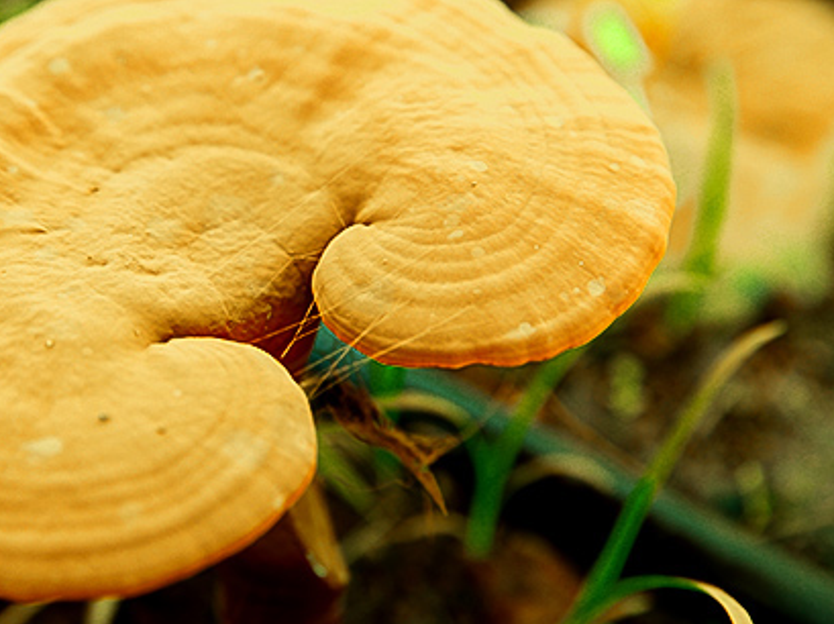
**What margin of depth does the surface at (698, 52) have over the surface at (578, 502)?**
10.3 cm.

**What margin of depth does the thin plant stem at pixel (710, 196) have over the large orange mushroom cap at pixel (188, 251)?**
8.2 cm.

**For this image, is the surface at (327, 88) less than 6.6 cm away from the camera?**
Nope.

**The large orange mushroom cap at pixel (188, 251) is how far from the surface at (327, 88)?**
3.0 cm.

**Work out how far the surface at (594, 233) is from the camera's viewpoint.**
14.0 cm.

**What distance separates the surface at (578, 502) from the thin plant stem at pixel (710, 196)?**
6.7 cm.

